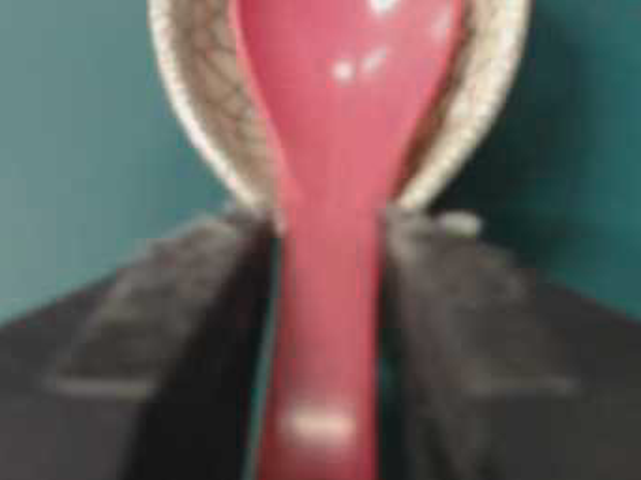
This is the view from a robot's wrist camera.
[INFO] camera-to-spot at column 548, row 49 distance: 228 mm
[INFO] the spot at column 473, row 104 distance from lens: 193 mm
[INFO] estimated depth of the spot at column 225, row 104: 196 mm
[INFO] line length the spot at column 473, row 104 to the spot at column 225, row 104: 40 mm
